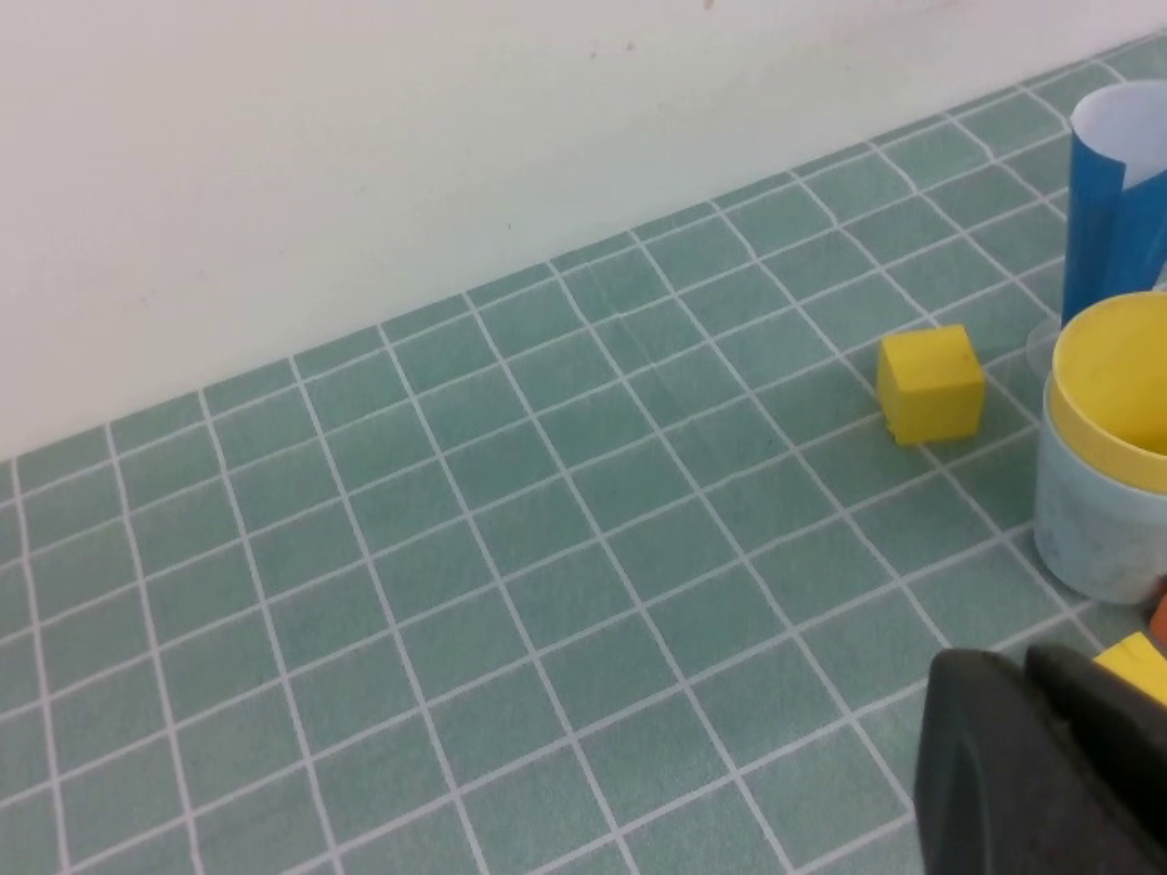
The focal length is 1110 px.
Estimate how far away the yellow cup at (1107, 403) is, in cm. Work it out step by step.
Physical size ≈ 6.4 cm
Edge pixels: (1107, 299), (1107, 474)
Size in the image = 474 − 299 = 175 px
Depth = focal length × physical size / size in the image = 1110 × 6.4 / 175 = 40.6 cm
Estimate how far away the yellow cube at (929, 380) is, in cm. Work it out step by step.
Physical size ≈ 4.9 cm
Edge pixels: (922, 330), (938, 440)
Size in the image = √((938 − 922)² + (440 − 330)²) = 111 px
Depth = focal length × physical size / size in the image = 1110 × 4.9 / 111 = 49.0 cm
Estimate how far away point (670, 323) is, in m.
0.574
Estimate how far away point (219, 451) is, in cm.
55.9
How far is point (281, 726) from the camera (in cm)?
45.0
